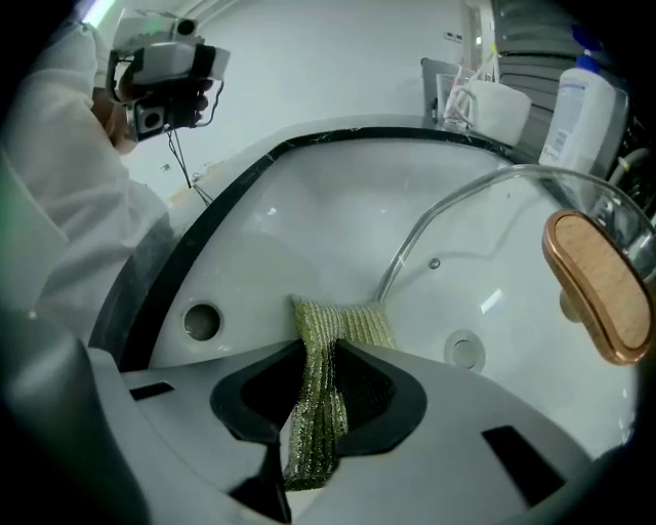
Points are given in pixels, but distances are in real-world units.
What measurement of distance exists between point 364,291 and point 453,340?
12.9 cm

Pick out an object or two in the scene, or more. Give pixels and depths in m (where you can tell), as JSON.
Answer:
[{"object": "sink", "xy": [309, 216], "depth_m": 0.199}, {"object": "glass pot lid", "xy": [482, 237]}]

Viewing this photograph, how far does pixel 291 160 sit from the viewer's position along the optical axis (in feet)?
0.595

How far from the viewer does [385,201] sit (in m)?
0.189

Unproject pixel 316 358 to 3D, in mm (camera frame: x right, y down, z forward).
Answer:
(-7, 68, 100)

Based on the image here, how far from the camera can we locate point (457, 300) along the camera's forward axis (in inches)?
6.34

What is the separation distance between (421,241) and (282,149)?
0.214 m

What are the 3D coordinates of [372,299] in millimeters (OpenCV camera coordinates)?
(50, 42, 163)

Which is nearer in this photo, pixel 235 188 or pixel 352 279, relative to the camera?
pixel 235 188

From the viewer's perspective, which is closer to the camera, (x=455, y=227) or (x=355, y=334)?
(x=355, y=334)

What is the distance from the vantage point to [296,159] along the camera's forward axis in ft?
0.599

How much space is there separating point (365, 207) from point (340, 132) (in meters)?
0.102

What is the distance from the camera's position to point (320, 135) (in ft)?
0.546

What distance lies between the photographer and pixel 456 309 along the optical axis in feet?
0.519

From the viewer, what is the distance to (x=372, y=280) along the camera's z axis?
6.72 inches

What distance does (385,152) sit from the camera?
0.549 feet

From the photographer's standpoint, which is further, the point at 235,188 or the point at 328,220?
the point at 328,220

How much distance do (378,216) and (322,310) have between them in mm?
138
